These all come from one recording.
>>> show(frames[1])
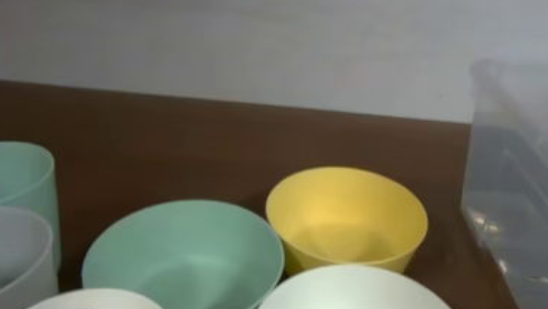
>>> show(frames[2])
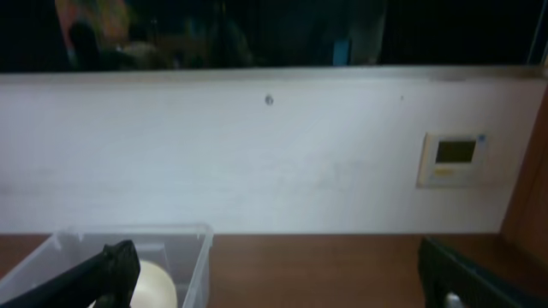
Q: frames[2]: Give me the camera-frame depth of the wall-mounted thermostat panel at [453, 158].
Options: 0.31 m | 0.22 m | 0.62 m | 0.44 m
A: 0.62 m
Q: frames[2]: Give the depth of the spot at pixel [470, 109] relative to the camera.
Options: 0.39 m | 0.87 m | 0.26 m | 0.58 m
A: 0.58 m
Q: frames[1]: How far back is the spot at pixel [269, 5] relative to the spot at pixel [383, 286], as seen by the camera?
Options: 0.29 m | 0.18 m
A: 0.29 m
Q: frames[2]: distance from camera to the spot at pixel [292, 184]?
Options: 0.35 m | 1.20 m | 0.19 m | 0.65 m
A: 0.65 m
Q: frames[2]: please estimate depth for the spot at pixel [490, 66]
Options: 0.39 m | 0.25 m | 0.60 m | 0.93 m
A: 0.60 m
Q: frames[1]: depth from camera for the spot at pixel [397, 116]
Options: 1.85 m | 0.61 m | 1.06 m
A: 0.61 m
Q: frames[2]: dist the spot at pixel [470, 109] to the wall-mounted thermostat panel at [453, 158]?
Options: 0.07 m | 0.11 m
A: 0.11 m
